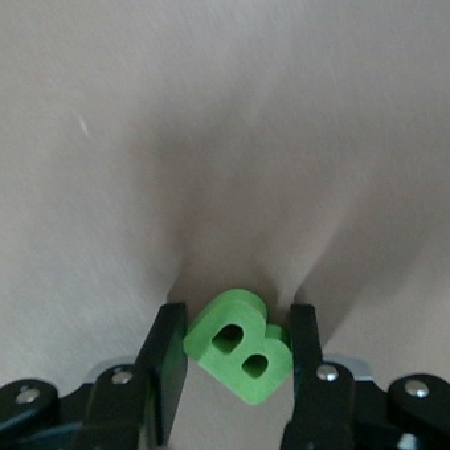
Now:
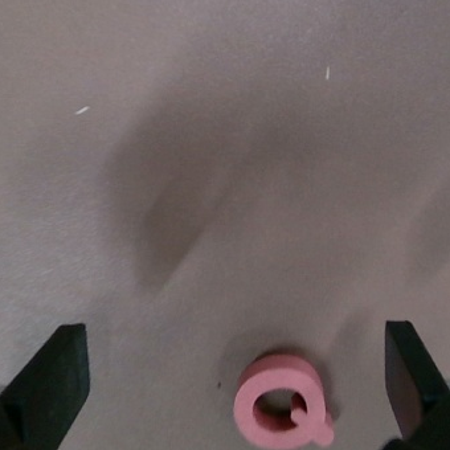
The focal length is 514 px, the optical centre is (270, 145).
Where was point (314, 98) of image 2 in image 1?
[76, 154]
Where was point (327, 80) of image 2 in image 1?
[85, 132]
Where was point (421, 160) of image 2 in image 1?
[209, 202]
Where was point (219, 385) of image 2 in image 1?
out of view
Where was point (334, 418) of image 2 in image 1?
out of view
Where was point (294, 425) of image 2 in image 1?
out of view
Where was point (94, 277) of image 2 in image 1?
out of view
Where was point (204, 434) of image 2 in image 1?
out of view
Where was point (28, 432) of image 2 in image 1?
on the gripper
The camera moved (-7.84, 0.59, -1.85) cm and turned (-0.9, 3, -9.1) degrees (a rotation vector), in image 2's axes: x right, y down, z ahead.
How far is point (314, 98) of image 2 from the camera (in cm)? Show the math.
Same point in image 1: (76, 154)
Lens distortion: small
With the camera's turn undone = (76, 154) rotated by (0.9, -3, 9.1) degrees = (46, 112)
Shift in x = 46 − 314 = -268 px
Pixels from centre = 46 − 270 = -224 px
Depth = (focal length × move right − pixels from centre × move ahead) ÷ shift = (514 × (-7.84) − (-224) × (-1.85)) ÷ (-268) = (-4029.76 − 414.4) ÷ (-268) = -4444.16 ÷ (-268) = 16.6 cm
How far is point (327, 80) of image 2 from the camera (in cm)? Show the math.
Same point in image 1: (85, 132)
Lens distortion: small
With the camera's turn undone = (85, 132) rotated by (0.9, -3, 9.1) degrees = (59, 92)
Shift in x = 59 − 327 = -268 px
Pixels from centre = 59 − 270 = -211 px
Depth = (focal length × move right − pixels from centre × move ahead) ÷ shift = (514 × (-7.84) − (-211) × (-1.85)) ÷ (-268) = (-4029.76 − 390.35) ÷ (-268) = -4420.11 ÷ (-268) = 16.5 cm
